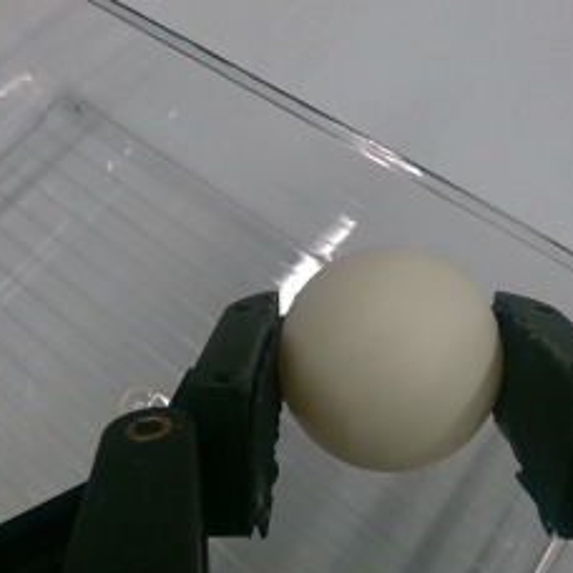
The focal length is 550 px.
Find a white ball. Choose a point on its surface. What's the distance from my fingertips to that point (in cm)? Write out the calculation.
Where the fingertips would meet: at (386, 338), depth ≈ 11.4 cm
White ball: at (388, 338), depth ≈ 8.4 cm
Ahead = object depth - fingertip depth = 8.4 - 11.4 = -3.0 cm
Right of the fingertips ≈ -0.2 cm
Down from the fingertips ≈ -0.2 cm
Total distance = sqrt(ahead^2 + right^2 + down^2) = sqrt((-3.0)^2 + (-0.2)^2 + (-0.2)^2) = 3.0 cm
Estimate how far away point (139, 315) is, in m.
0.199
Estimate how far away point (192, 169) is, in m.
0.223
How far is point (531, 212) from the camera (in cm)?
20.5
